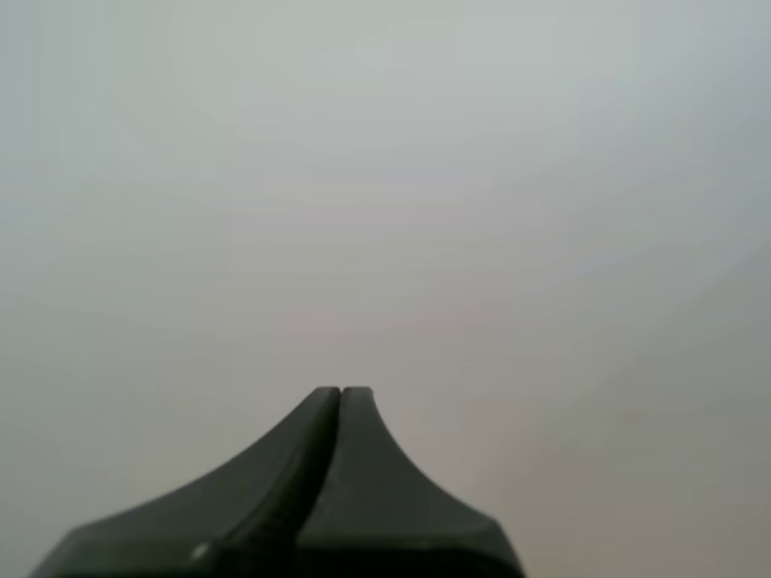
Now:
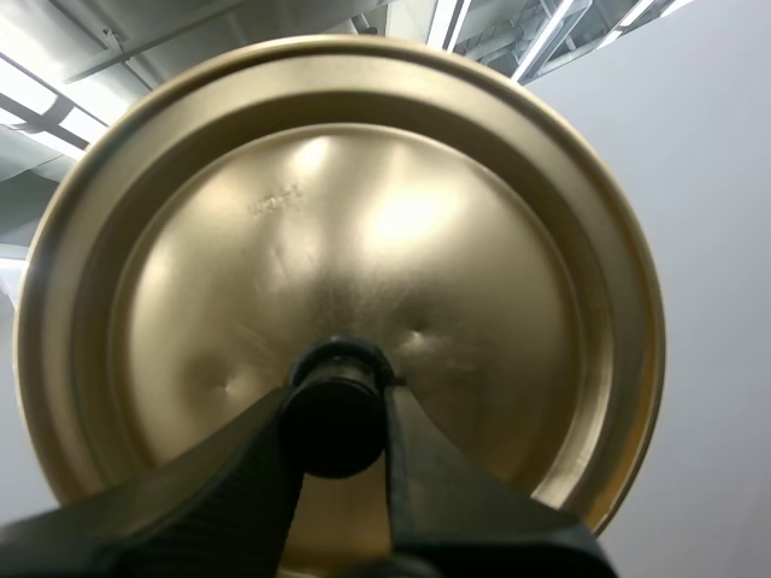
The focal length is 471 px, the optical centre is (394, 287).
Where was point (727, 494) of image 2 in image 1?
[649, 294]
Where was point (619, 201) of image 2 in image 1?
out of view
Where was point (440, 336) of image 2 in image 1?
out of view
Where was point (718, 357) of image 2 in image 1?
[709, 155]
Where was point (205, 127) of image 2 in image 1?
out of view
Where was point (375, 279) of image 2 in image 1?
out of view
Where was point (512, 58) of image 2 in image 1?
out of view
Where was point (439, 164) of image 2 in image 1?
out of view
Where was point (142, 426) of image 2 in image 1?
out of view
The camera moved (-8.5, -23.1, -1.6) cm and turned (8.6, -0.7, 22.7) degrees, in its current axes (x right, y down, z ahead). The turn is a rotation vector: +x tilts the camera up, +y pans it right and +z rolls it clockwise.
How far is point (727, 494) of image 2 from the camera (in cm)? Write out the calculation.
Same point in image 1: (649, 294)
Lens distortion: small
Without the rotation = (649, 294) rotated by (-8.6, 0.7, -22.7) degrees = (652, 262)
Disparity in y = 262 - 494 = -232 px
Pixels from centre = 262 - 287 = -25 px
Depth = (focal length * move down - pixels from centre * move ahead) / disparity = (471 * (-23.1) - (-25) * (-1.6)) / (-232) = (-10880.1 - 40) / (-232) = -10920.1 / (-232) = 47.1 cm
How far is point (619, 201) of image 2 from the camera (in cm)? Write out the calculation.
Same point in image 1: out of view, so can't triangulate
Estimated depth ~ 14.5 cm
